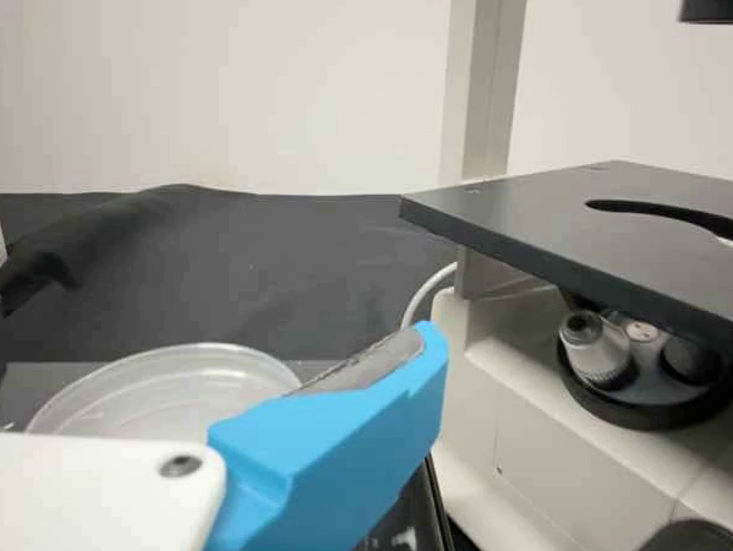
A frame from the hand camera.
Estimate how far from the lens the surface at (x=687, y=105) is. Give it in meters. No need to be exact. 0.85 m
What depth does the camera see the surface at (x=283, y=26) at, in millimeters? 852 mm
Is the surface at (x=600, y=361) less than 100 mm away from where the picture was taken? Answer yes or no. No
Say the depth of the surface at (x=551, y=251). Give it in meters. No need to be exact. 0.19 m
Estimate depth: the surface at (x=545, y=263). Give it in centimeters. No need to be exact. 19 cm
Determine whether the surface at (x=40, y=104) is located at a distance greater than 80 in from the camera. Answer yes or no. No
